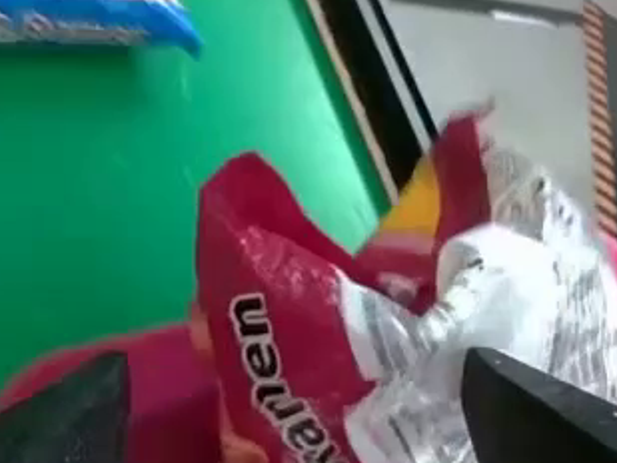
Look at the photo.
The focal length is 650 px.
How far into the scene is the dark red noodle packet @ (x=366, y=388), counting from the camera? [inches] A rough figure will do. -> roughly 4 inches
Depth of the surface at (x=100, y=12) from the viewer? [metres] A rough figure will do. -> roughly 0.19 metres
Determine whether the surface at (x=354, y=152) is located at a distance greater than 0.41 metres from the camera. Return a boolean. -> false
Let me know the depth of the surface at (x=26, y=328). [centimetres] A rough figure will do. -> roughly 16 centimetres
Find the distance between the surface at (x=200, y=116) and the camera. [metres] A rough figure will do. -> roughly 0.22 metres
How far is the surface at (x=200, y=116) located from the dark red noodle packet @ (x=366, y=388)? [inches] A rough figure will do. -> roughly 6 inches
